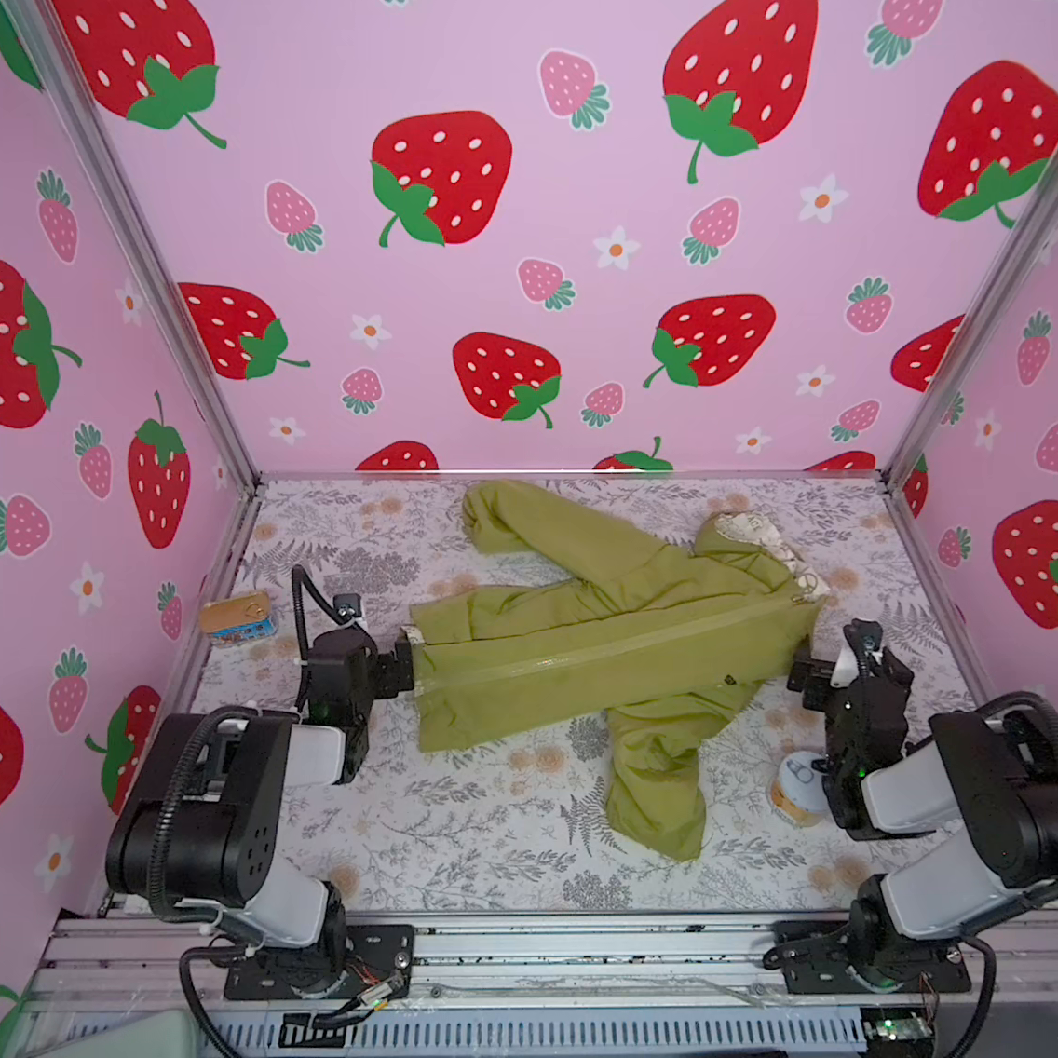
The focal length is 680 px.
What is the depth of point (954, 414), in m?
1.113
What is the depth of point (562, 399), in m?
1.152
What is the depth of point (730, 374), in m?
1.121
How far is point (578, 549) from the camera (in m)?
1.087
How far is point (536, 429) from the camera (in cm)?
119.4
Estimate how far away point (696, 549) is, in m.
1.131
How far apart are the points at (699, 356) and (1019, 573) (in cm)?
55.8
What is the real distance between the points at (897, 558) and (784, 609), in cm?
30.4
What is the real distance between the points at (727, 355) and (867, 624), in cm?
50.4
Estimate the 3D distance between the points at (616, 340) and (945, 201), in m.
0.472
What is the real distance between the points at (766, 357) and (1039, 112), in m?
0.425
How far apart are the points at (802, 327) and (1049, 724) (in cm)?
71.3
